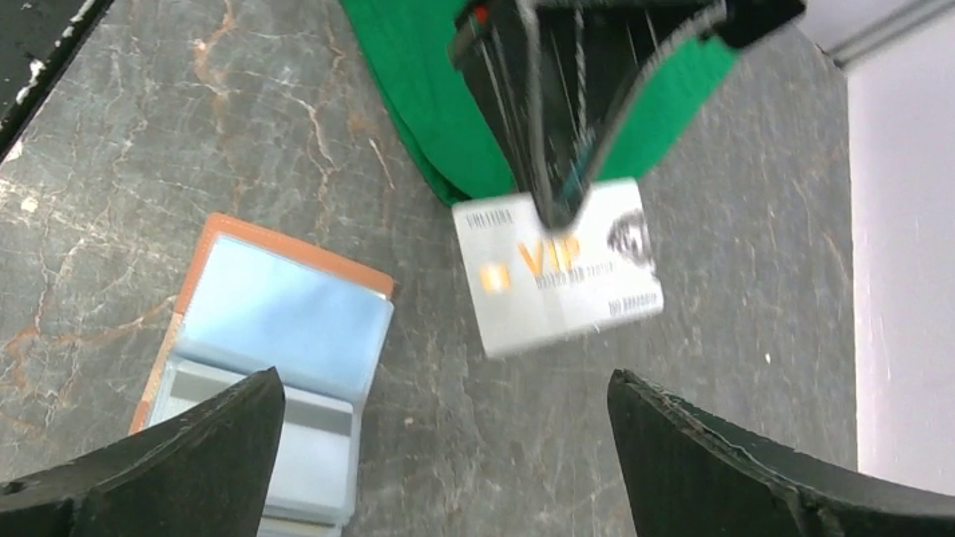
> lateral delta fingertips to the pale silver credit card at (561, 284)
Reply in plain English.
Looks like 4.3 cm right.
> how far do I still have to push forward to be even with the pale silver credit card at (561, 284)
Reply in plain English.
It's 6.4 cm.
